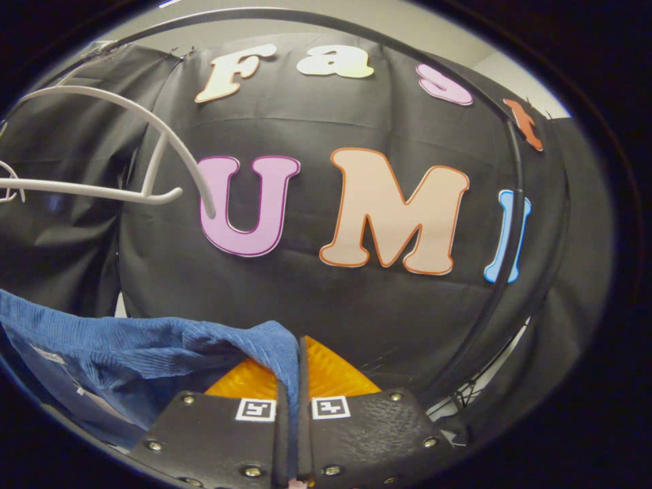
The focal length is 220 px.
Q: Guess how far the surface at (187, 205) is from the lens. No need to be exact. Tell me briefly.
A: About 492 mm from the camera.
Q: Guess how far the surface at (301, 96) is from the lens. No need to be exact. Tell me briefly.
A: About 453 mm from the camera.
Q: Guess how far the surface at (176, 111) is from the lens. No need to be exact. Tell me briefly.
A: About 466 mm from the camera.
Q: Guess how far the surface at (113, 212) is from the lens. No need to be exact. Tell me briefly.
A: About 442 mm from the camera.
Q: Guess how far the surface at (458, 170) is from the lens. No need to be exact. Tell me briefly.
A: About 438 mm from the camera.
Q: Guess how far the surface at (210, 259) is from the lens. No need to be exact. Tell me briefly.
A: About 503 mm from the camera.
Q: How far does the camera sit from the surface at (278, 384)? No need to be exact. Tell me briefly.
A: Estimated at 78 mm.
